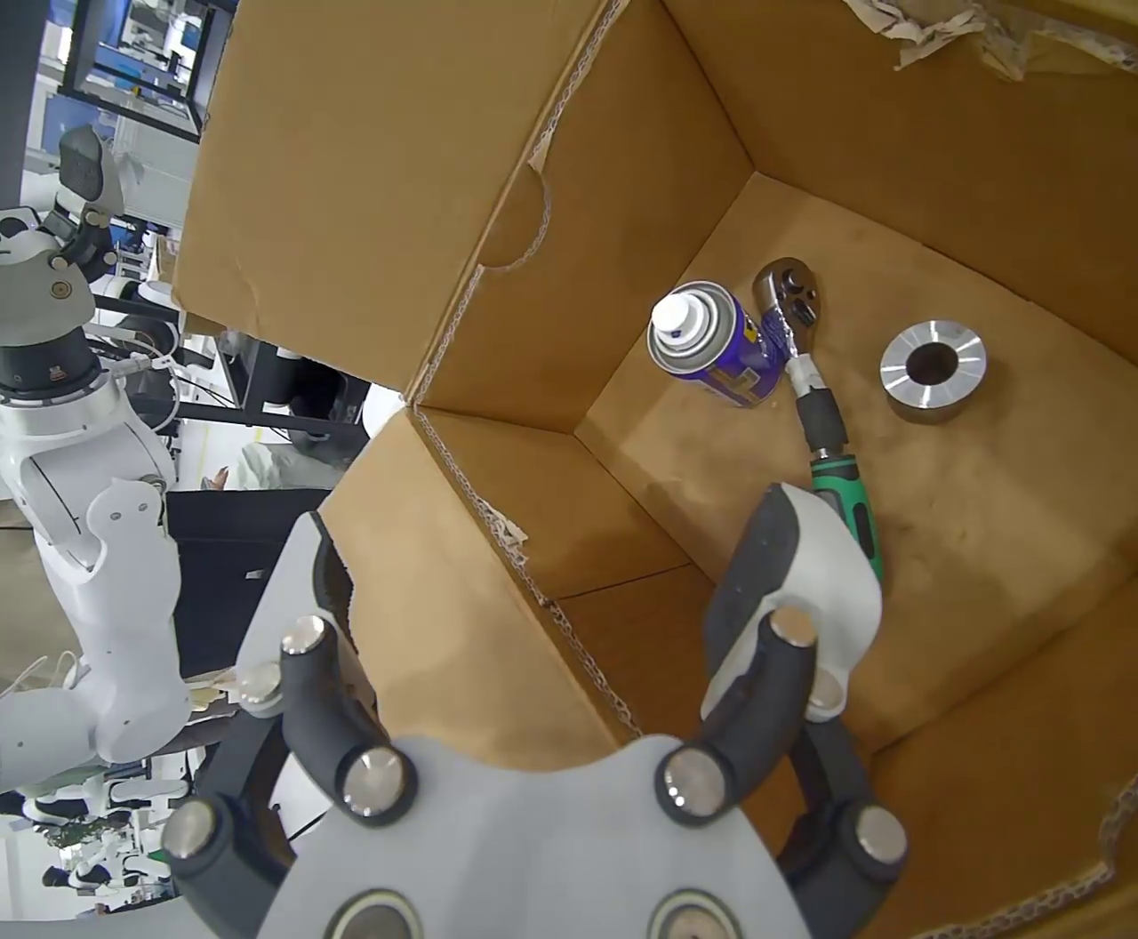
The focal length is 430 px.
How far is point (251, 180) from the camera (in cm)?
17.5
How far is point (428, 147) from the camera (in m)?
0.185
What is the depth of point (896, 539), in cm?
22.5
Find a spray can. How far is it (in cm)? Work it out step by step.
Pixel: (701, 333)
Edges: (699, 380), (736, 300)
Size in the image = sqrt((736 - 699)^2 + (380 - 300)^2) = 88 px
Real size: about 4.0 cm
Depth = focal length * real size / size in the image = 430 * 4.0 / 88 = 19.5 cm
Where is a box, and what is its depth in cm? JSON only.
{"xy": [460, 216], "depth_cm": 20.6}
